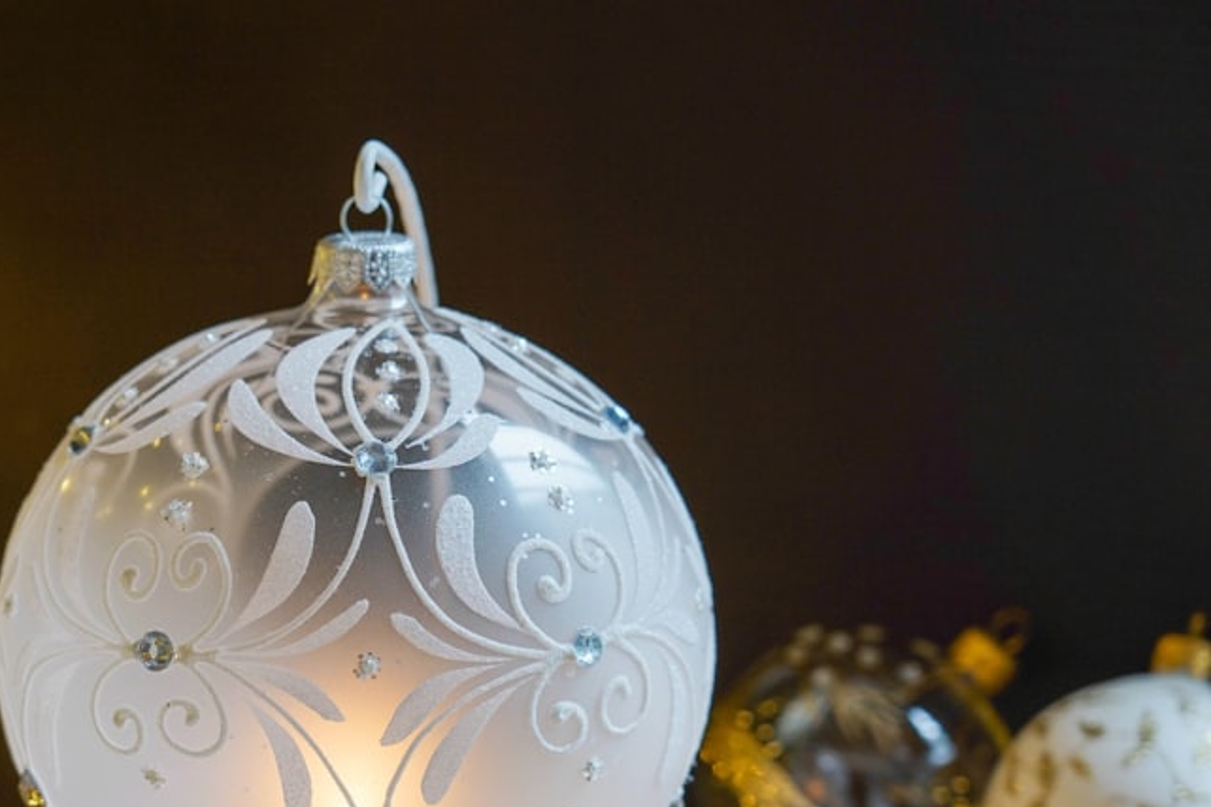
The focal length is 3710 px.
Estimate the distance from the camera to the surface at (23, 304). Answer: Approximately 0.925 m.
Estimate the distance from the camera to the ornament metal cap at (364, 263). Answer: Approximately 0.635 m.
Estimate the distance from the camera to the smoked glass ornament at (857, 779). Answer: Approximately 0.773 m.
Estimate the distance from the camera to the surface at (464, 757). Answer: Approximately 0.604 m.
